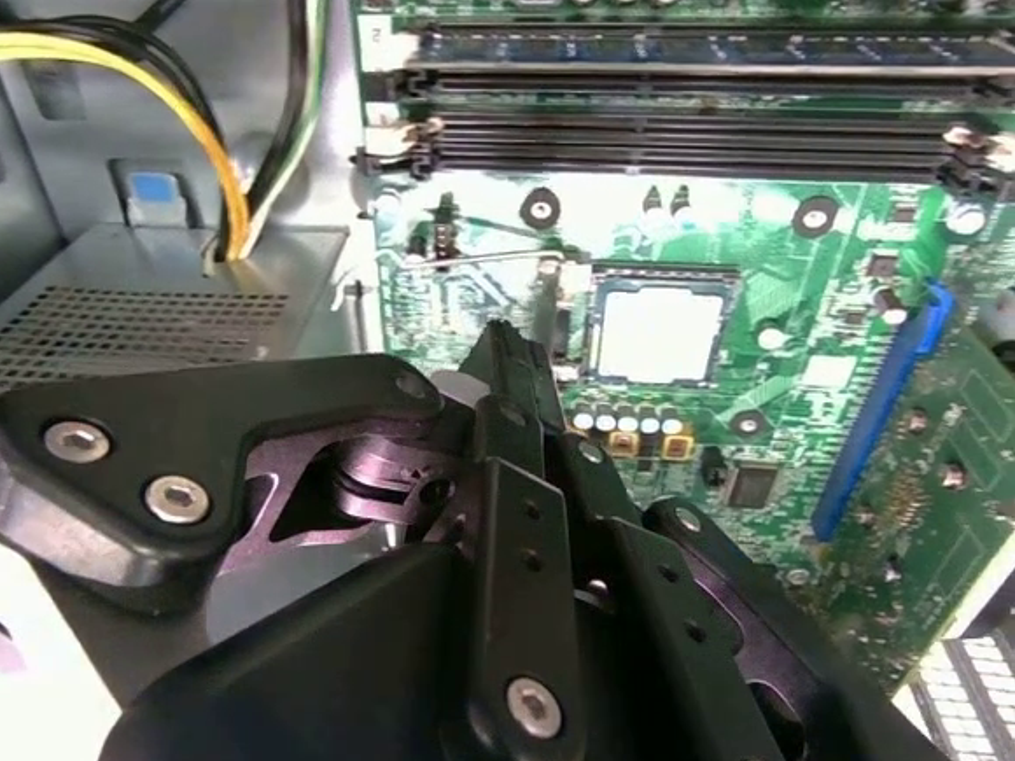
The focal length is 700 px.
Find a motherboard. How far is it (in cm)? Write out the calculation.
Pixel: (748, 224)
Endpoints: (385, 342), (1003, 342)
Apparent span = 1003 − 385 = 618 px
Actual span ≈ 17.3 cm
Depth = focal length × actual span / apparent span = 700 × 17.3 / 618 = 19.6 cm
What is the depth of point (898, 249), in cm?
19.2
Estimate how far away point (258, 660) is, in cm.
6.3
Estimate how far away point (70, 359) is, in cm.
16.6
